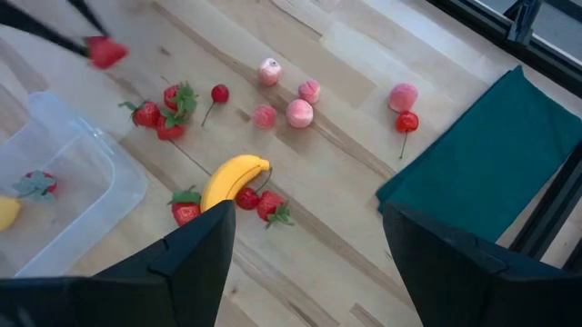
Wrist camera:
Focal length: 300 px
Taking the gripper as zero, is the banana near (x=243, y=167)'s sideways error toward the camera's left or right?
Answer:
left
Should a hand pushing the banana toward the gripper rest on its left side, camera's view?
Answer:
yes
